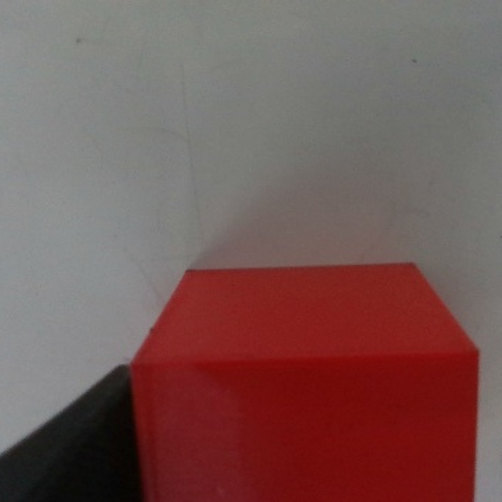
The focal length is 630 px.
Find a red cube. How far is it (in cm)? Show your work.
Position in the image: (306, 363)
Endpoints: (133, 382), (477, 382)
Size in the image = 477 - 133 = 344 px
Actual size ≈ 4.8 cm
Distance from the camera = focal length × actual size / size in the image = 630 × 4.8 / 344 = 8.8 cm
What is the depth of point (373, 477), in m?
0.090
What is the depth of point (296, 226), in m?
0.130
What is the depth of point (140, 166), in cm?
12.7
